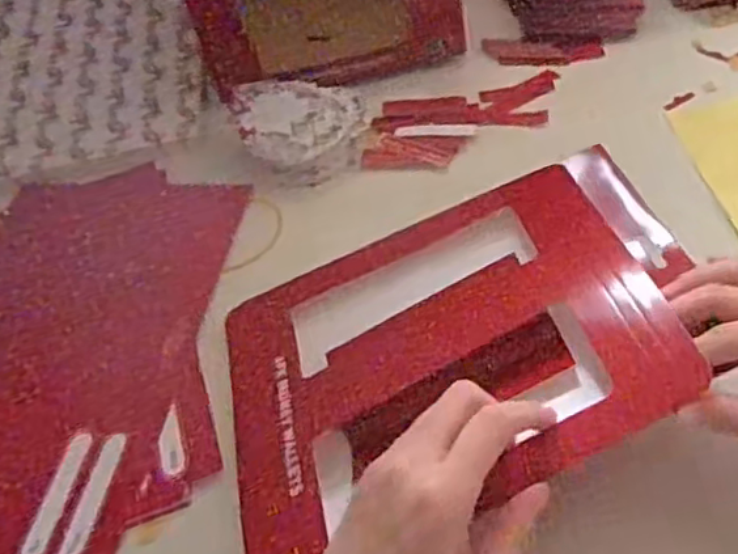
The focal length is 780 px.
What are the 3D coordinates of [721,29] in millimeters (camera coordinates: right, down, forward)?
(297, -208, 603)

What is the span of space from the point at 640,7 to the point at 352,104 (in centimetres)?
27.1

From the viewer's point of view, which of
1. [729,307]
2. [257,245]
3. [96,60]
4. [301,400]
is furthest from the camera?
[96,60]

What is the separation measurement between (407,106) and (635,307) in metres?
0.287

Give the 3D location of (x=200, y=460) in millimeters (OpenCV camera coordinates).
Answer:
(-86, 95, 455)

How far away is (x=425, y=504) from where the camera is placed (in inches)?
12.10

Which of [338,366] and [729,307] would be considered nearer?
[729,307]

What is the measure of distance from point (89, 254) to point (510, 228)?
10.86 inches

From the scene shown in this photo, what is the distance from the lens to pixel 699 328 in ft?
1.136

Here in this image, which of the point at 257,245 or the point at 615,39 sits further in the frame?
the point at 615,39

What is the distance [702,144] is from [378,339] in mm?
282

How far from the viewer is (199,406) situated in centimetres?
47.2

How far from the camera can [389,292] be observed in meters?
0.475

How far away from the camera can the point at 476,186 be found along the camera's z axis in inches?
21.36

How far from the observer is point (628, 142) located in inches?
21.33

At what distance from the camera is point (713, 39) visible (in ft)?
1.959

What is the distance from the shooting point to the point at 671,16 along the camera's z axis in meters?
0.619

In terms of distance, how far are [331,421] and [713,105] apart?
1.214 ft

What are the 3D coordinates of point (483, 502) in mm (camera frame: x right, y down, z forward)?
(50, 93, 340)

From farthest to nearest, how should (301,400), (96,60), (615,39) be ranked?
1. (96,60)
2. (615,39)
3. (301,400)

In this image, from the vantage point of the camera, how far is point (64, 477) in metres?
0.460

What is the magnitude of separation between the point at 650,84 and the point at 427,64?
184 millimetres

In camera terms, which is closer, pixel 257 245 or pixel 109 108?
pixel 257 245
